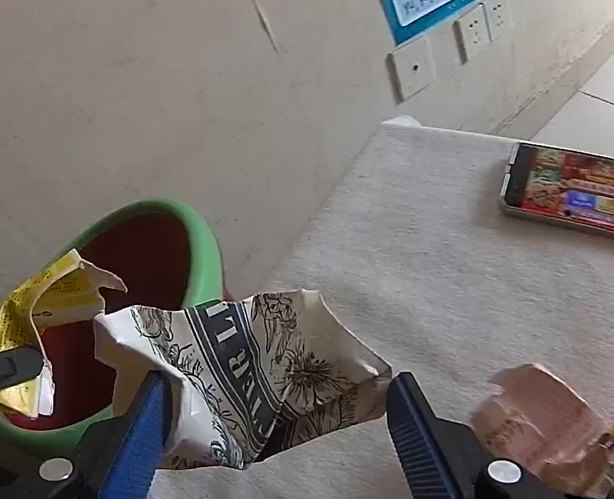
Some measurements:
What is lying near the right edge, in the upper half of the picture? It is a smartphone with its colourful screen lit up.
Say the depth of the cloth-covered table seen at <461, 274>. 27.7 cm
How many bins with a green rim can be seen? There is one bin with a green rim.
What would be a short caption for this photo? Gripper holding crumpled printed paper near a bin
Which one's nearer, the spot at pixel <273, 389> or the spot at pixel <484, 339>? the spot at pixel <273, 389>
